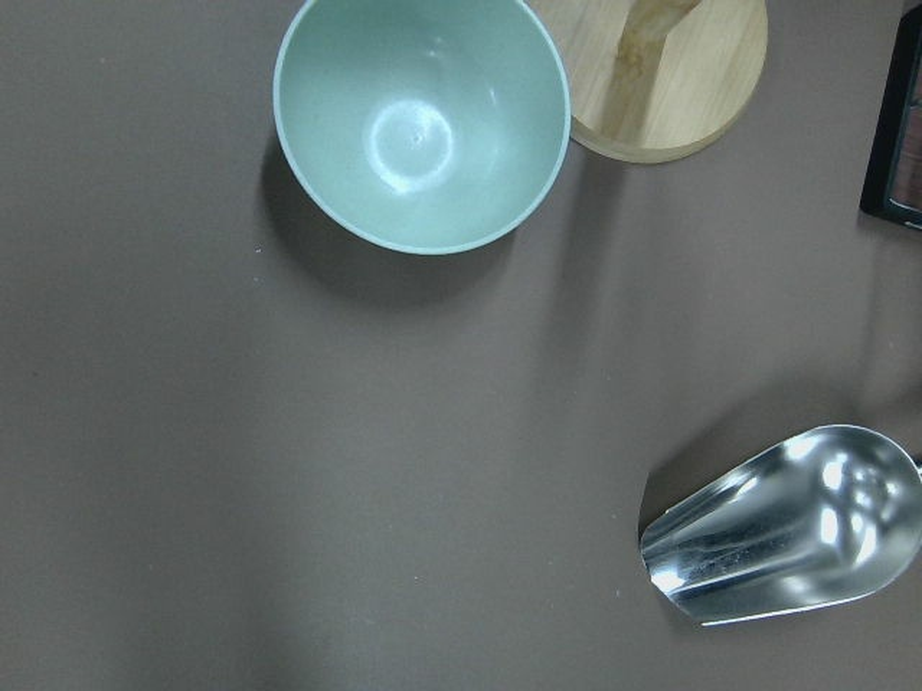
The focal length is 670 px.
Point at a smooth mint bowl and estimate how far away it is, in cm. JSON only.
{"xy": [419, 118], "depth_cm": 35.0}
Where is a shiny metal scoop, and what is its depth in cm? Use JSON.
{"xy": [785, 536], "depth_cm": 37.5}
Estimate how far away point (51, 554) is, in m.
0.322
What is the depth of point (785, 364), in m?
0.394
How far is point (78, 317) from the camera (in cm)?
32.5
